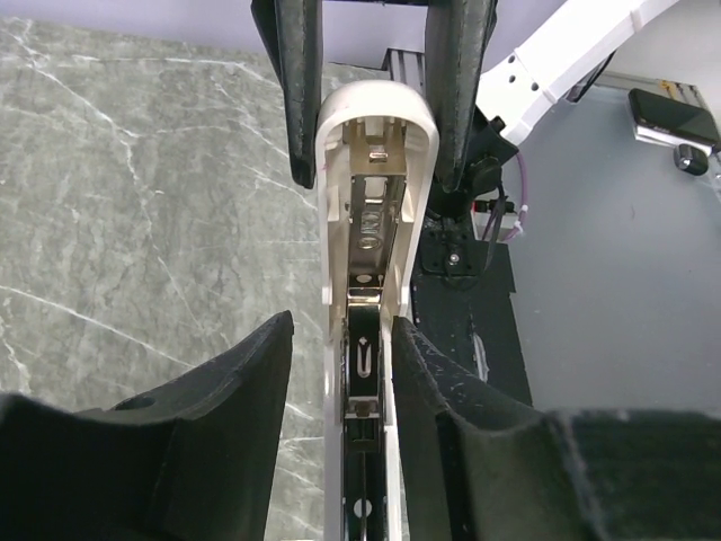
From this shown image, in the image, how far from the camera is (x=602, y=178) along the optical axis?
2.065ft

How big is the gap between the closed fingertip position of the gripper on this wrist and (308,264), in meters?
0.333

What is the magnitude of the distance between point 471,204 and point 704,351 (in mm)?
331

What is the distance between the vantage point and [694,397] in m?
0.488

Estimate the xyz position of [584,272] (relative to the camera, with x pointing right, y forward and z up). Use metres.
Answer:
(0.278, 0.541, 0.001)

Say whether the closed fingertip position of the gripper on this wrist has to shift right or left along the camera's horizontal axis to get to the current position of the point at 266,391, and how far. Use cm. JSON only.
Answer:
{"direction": "left", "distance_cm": 1.7}

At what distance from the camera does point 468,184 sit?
44.5 cm

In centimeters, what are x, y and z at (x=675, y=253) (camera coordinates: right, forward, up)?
(42.6, 58.8, 2.7)

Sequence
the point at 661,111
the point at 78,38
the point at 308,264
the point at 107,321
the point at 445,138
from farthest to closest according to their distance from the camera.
the point at 661,111 > the point at 78,38 > the point at 308,264 > the point at 107,321 > the point at 445,138

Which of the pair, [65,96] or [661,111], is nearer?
[65,96]

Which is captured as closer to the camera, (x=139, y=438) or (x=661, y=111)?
(x=139, y=438)

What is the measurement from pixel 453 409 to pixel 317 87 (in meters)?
0.072

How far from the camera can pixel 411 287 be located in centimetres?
48.6

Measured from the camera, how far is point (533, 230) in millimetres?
557

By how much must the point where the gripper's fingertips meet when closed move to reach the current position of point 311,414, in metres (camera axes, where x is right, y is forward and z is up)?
(-0.038, 0.255, -0.112)

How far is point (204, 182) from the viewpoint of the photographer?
0.503m

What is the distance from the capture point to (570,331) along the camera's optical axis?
49.6cm

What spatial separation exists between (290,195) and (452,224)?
0.637 ft

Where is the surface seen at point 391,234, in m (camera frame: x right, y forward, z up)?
(0.009, 0.129, 0.011)

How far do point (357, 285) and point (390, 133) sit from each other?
2.29 inches

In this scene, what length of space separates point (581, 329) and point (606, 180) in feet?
0.843

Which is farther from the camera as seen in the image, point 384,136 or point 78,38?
point 78,38

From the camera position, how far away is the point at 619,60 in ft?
2.465

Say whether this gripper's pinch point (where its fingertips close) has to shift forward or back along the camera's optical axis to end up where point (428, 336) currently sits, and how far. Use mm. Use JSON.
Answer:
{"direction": "forward", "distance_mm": 311}

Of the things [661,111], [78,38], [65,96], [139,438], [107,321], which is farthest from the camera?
[661,111]

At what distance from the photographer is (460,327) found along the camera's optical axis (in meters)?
0.471

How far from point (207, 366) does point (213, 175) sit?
1.487 feet
